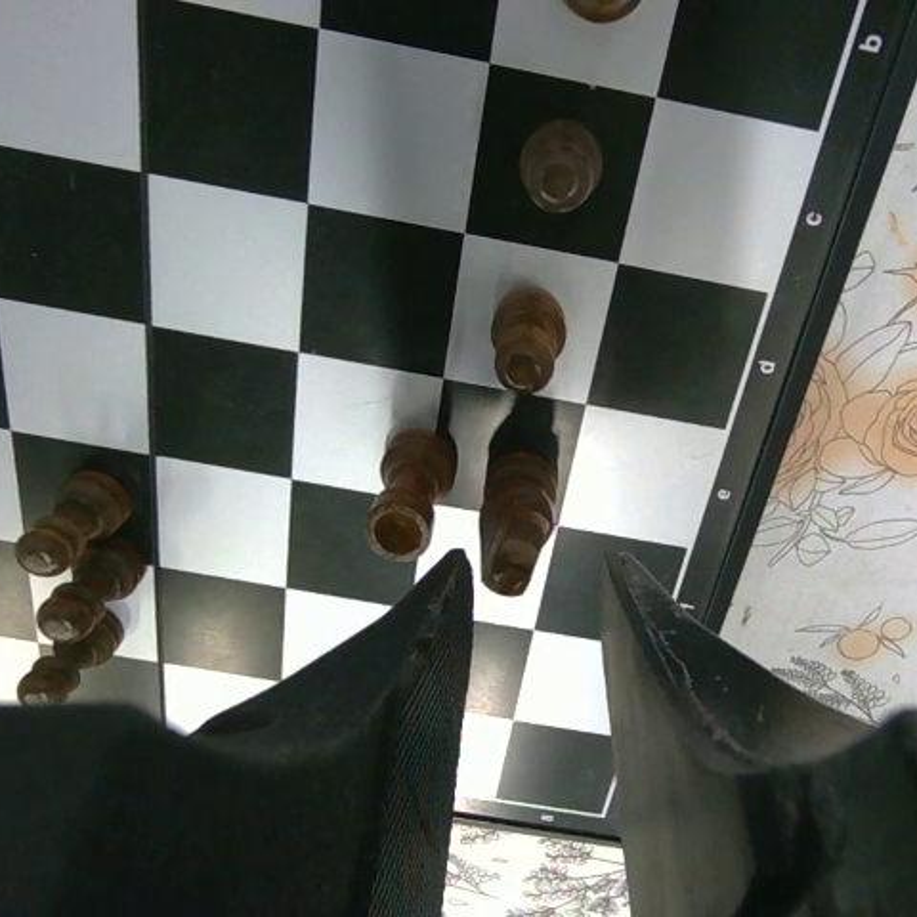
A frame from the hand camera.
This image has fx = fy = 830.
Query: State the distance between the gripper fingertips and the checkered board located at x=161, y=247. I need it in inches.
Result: 4.0 inches
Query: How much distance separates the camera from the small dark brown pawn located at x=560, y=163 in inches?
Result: 5.3 inches
